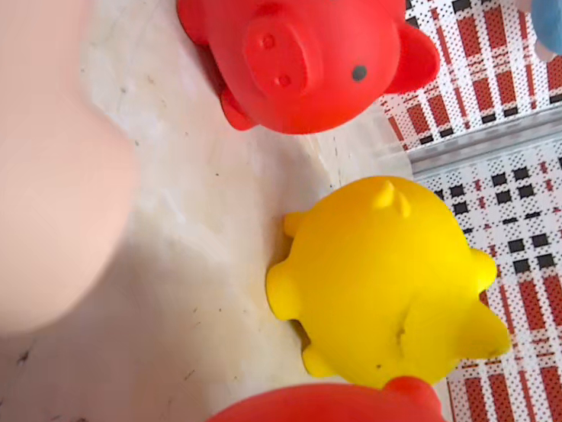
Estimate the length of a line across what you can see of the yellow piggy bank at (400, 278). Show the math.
Actual span ≈ 9.9 cm
Opposite edges: (300, 323), (471, 248)
Apparent span = √((471 - 300)² + (323 - 248)²) = 187 px
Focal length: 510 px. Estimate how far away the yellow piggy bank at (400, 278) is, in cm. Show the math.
Distance from the camera = focal length · actual span / apparent span = 510 · 9.9 / 187 = 27.0 cm
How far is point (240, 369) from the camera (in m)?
0.234
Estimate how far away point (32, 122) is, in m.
0.050
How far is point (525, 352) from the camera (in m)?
0.731
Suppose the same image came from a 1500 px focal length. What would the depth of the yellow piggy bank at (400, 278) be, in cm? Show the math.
Distance from the camera = focal length · actual span / apparent span = 1500 · 9.9 / 187 = 79.4 cm
